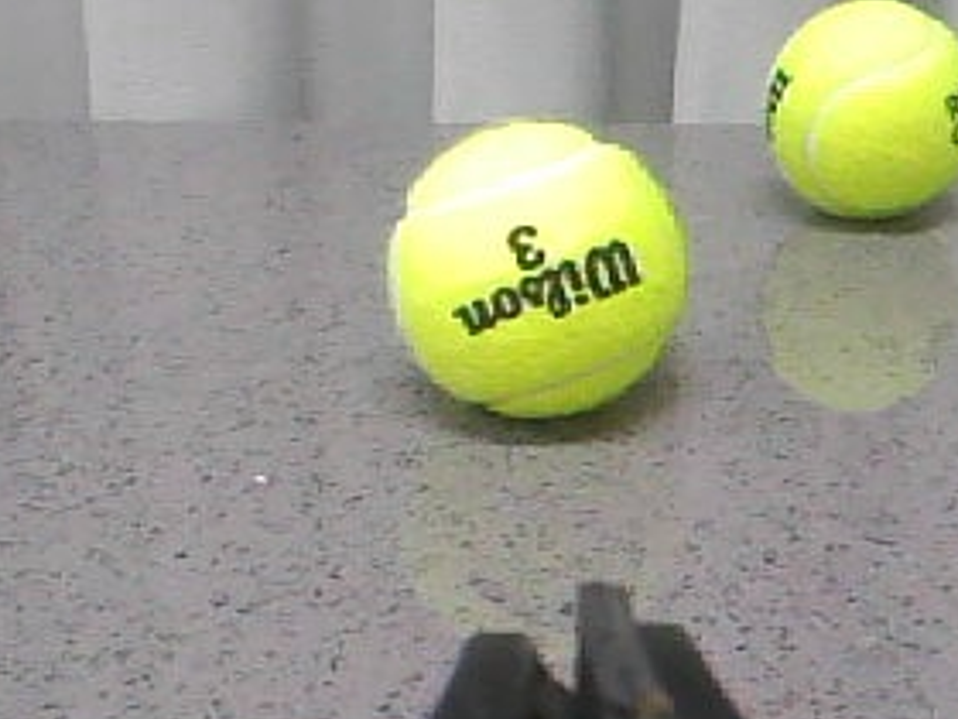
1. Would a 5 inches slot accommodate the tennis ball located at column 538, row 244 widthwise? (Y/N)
Y
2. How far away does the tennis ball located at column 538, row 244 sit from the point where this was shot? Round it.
37 centimetres
